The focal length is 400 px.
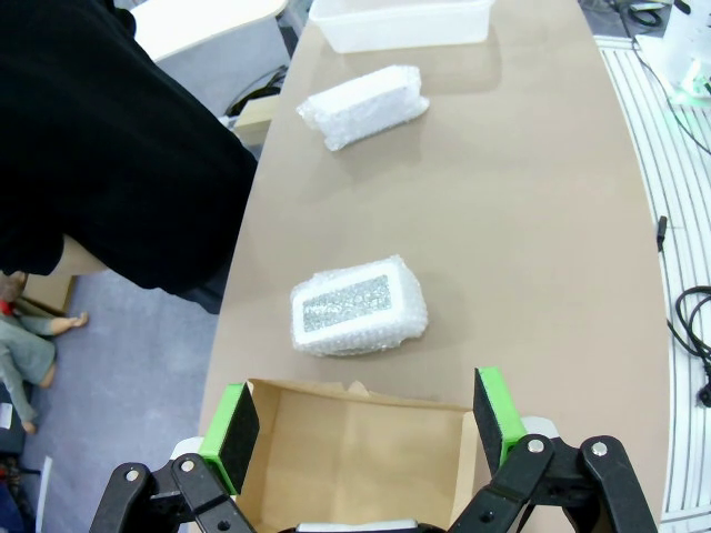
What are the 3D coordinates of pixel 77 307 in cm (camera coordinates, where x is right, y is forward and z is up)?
(-173.2, 204.2, -20.7)

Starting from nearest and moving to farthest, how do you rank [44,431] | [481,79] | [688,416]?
[688,416] → [481,79] → [44,431]

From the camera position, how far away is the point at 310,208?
0.58m

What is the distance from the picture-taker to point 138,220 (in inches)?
22.08

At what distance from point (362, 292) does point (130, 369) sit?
1.80 metres

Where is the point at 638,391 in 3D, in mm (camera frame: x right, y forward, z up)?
(319, 372, -136)

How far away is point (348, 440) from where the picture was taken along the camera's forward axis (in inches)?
17.49

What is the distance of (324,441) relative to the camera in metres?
0.45

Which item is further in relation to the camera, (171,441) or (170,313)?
(170,313)

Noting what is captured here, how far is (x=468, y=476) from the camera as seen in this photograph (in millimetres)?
322

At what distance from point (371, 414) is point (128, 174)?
47.4 centimetres

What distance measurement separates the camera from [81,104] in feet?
1.35

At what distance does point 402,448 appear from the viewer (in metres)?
0.43

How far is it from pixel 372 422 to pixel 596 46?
0.72m

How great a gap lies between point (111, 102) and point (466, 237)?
52.6 centimetres

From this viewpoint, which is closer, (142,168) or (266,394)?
(266,394)

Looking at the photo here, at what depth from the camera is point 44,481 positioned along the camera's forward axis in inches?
65.56

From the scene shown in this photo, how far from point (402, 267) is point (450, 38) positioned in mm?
458

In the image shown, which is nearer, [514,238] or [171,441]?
[514,238]

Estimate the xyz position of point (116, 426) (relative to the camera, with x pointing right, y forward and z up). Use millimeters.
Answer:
(-1219, 1657, -768)

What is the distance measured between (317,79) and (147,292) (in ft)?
5.41

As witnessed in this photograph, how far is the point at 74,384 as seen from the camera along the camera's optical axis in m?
1.84

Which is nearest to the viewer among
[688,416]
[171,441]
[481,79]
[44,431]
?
[688,416]
